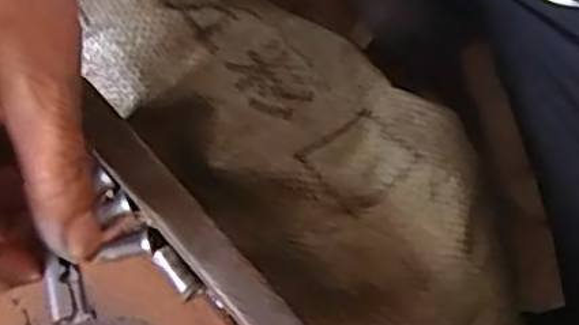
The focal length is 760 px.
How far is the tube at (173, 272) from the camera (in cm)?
33.2
